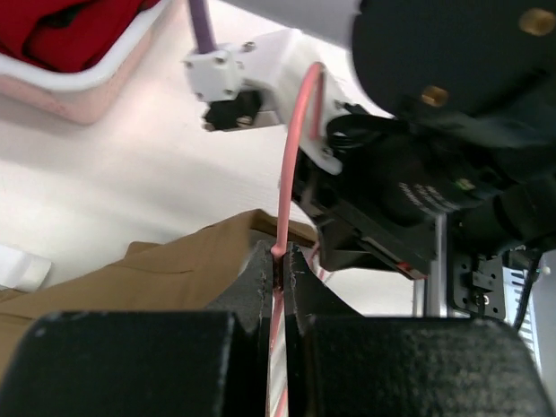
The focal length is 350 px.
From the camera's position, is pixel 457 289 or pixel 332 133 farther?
pixel 457 289

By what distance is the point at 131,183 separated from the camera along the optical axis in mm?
345

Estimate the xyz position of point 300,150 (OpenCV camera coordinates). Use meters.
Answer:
(0.011, -0.028, 0.168)

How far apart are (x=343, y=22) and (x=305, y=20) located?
0.193ft

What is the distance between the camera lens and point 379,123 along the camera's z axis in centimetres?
15.6

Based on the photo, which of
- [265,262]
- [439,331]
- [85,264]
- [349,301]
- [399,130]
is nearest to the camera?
[439,331]

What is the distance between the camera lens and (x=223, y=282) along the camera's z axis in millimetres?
317

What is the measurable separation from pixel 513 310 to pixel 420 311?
122 mm

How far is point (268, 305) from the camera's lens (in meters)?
0.08

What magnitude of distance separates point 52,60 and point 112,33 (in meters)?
0.05

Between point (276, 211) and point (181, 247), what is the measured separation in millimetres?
108

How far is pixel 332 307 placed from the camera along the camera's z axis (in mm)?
81

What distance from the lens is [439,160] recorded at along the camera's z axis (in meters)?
0.14

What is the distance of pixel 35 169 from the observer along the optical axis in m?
0.33

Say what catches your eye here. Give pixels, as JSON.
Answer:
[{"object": "hanger", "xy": [289, 154]}]

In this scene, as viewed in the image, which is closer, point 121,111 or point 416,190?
point 416,190

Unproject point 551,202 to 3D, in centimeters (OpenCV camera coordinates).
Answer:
(23.6, -0.5, 29.4)

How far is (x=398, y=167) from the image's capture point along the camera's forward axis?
0.16 meters
